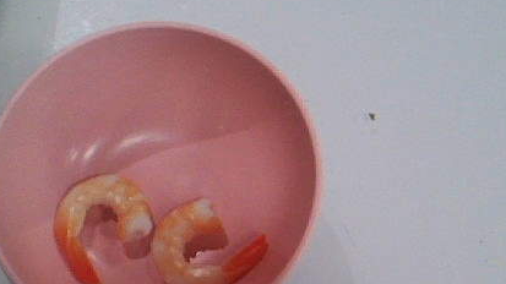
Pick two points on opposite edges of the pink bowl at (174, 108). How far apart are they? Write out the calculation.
Physical size ~ 13.1 cm
Edge pixels: (5, 109), (301, 250)
Apparent size = sqrt((301 - 5)**2 + (250 - 109)**2) = 328 px
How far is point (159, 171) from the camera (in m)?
0.286
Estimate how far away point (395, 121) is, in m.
0.297
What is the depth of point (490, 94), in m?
0.300
